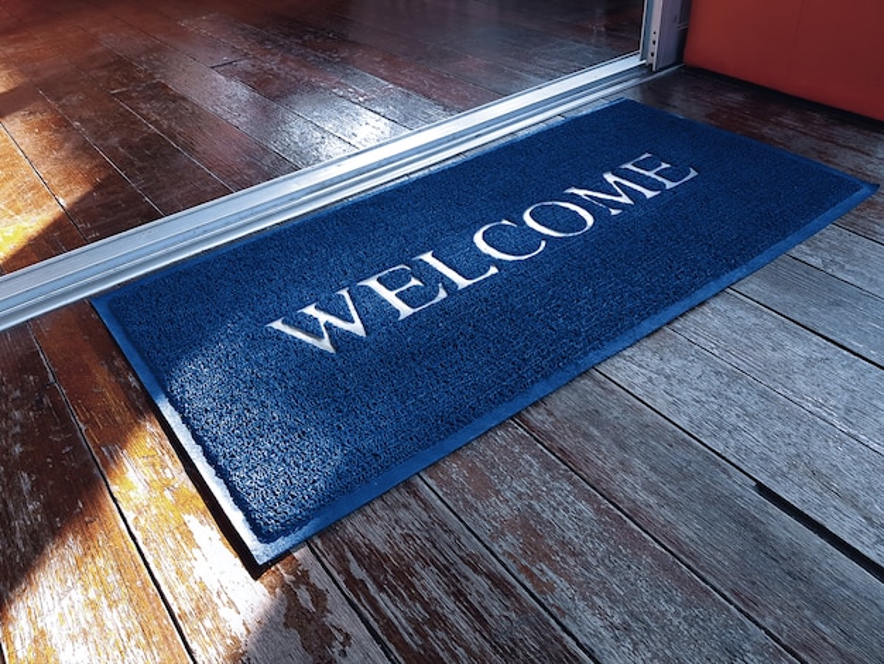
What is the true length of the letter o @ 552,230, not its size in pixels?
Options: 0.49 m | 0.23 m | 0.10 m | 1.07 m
0.10 m
